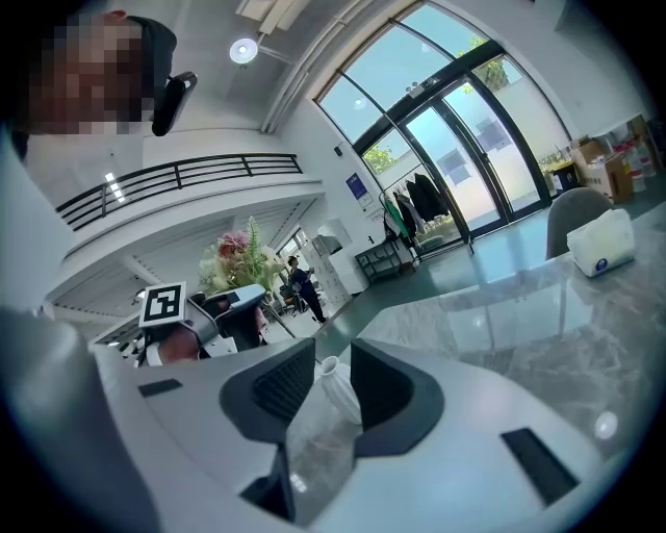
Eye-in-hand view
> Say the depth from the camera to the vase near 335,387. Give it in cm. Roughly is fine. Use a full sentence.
The depth at the vase near 335,387 is 19 cm.
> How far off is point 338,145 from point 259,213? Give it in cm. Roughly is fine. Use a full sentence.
Taking depth into account, point 259,213 and point 338,145 are 223 cm apart.
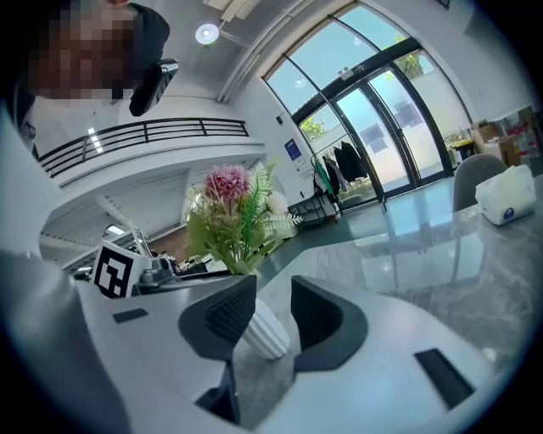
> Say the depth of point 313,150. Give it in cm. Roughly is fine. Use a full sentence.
The depth at point 313,150 is 283 cm.
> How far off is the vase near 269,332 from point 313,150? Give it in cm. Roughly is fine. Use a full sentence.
Taking depth into account, point 313,150 and the vase near 269,332 are 334 cm apart.
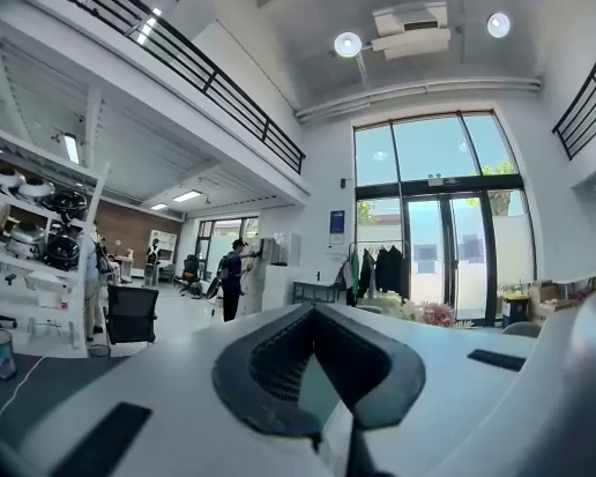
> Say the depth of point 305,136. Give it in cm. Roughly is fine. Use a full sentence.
The depth at point 305,136 is 414 cm.
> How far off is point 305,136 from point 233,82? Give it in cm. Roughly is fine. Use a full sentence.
Taking depth into account, point 233,82 and point 305,136 are 242 cm apart.
